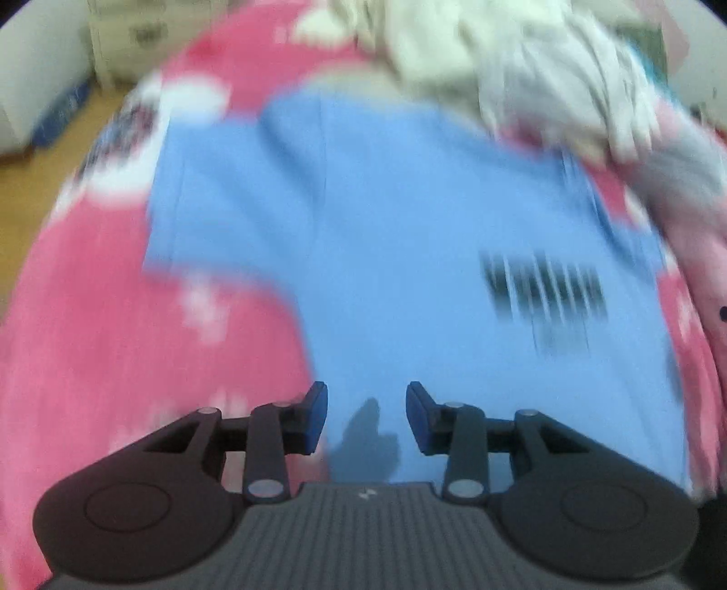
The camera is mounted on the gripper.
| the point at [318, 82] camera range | 32cm. |
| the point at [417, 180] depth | 30cm. |
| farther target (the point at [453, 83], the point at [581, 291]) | The point at [453, 83]. |
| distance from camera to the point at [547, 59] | 33cm. |
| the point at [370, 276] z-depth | 24cm. |
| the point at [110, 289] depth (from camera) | 18cm. |
